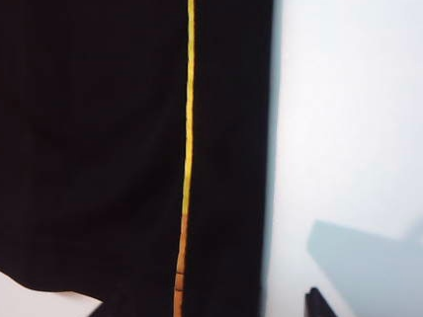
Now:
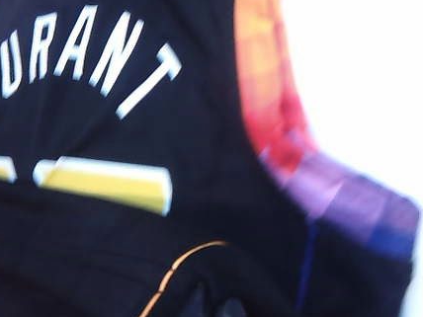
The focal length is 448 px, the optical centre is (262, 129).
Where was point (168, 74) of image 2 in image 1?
out of view
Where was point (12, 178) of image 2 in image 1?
out of view
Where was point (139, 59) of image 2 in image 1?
out of view
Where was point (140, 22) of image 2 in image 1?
out of view
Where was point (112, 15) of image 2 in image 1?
out of view
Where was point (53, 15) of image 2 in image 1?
out of view
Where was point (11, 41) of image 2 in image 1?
out of view
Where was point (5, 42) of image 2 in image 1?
out of view
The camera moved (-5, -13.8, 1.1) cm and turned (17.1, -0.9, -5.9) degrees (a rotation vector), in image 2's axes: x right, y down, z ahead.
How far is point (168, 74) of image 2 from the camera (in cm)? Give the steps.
Same point in image 1: out of view, so can't triangulate
Depth by eye ≈ 23.6 cm
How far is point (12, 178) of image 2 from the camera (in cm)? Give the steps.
Same point in image 1: out of view, so can't triangulate
Depth by eye ≈ 27.6 cm
